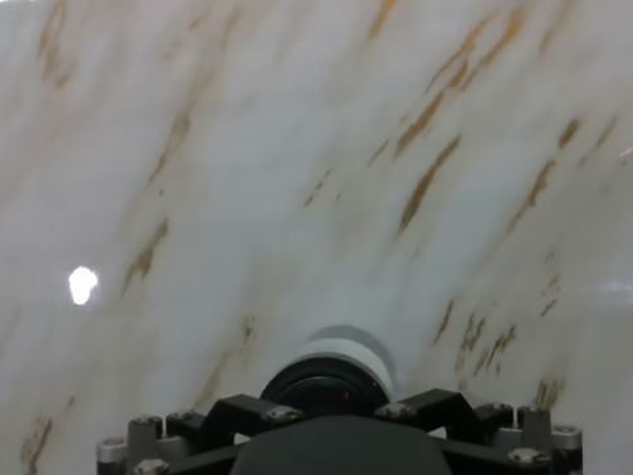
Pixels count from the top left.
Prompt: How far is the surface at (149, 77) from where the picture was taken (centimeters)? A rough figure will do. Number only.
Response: 40

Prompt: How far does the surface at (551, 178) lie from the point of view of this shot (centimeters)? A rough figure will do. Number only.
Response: 36

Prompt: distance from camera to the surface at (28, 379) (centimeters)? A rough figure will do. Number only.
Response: 40

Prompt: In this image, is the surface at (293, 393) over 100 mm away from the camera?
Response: yep

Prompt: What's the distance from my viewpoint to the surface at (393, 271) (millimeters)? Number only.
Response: 372

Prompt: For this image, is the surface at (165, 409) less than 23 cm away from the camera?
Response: nope

